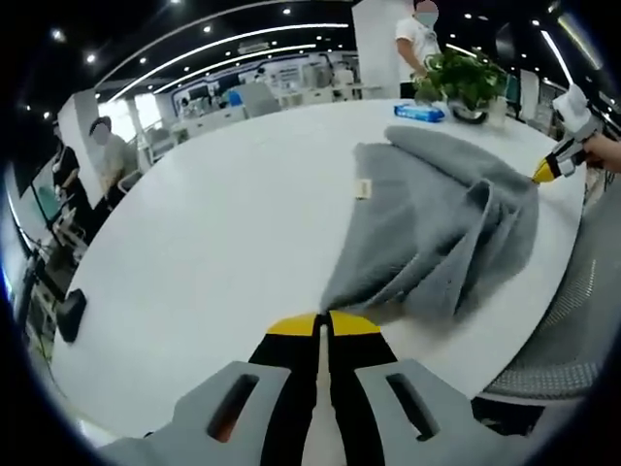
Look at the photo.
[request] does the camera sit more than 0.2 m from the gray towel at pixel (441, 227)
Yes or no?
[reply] no
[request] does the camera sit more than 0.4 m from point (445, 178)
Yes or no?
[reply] no
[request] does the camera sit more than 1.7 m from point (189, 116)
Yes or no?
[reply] yes
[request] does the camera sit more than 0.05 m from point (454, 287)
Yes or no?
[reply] yes
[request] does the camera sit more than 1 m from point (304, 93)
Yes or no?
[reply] yes
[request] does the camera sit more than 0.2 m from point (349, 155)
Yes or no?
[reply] yes
